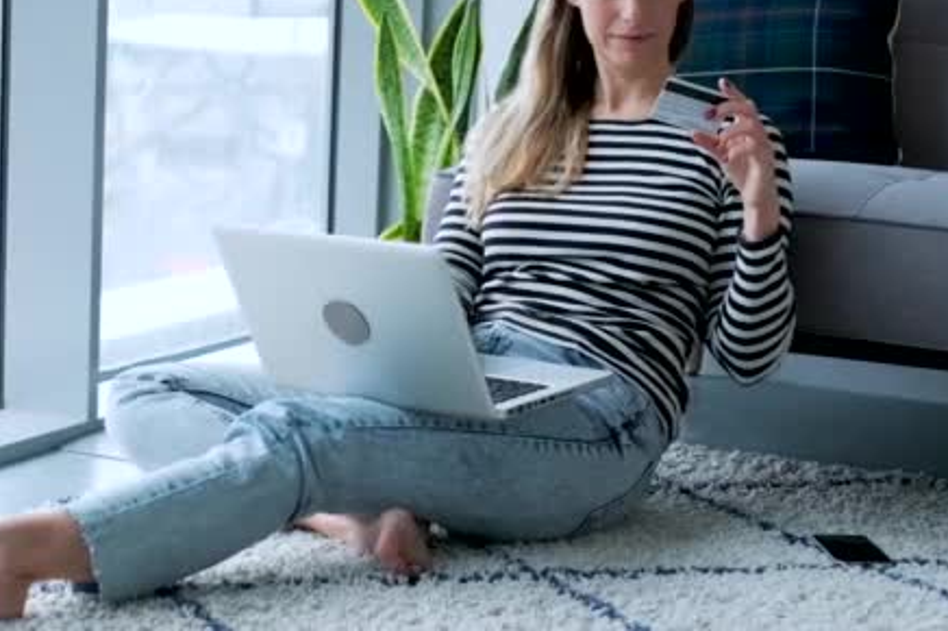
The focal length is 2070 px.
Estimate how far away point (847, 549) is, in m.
2.43
